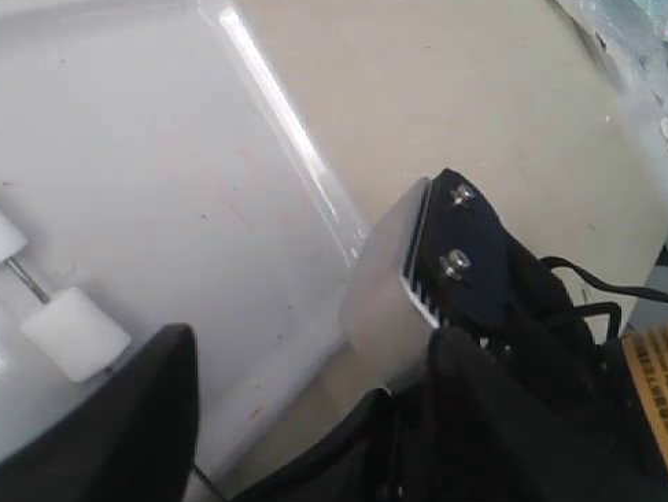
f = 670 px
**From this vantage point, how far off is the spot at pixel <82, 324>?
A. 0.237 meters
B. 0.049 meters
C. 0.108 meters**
A.

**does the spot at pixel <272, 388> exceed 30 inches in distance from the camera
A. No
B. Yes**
A.

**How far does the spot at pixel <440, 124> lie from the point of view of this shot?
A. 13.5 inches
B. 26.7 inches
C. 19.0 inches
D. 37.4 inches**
C.

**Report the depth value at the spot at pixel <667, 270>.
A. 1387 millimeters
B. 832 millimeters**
B.

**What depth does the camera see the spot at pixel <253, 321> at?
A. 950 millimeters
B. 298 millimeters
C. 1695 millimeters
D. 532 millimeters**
B.

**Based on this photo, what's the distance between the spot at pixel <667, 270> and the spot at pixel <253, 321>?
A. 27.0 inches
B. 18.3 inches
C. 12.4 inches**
A.

